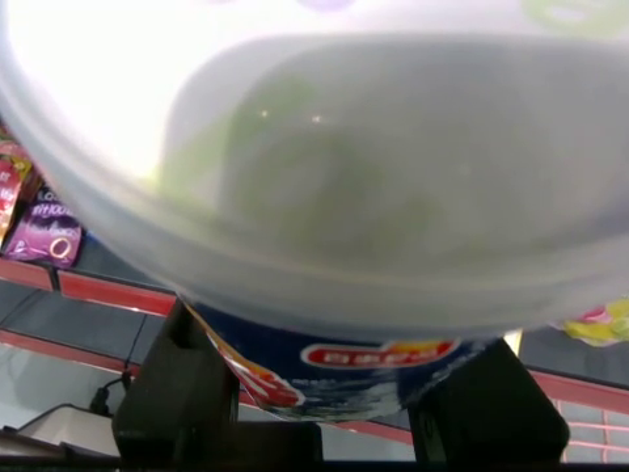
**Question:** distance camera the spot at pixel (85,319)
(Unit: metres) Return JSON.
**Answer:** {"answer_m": 0.975}

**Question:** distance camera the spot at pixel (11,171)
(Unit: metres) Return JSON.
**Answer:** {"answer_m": 0.646}

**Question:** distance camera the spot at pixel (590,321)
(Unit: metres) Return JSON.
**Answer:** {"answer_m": 0.596}

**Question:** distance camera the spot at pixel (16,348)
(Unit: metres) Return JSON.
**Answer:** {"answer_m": 0.999}

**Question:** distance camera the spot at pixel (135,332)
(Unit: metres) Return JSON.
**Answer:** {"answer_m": 0.971}

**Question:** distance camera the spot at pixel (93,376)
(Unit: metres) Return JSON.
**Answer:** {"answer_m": 0.982}

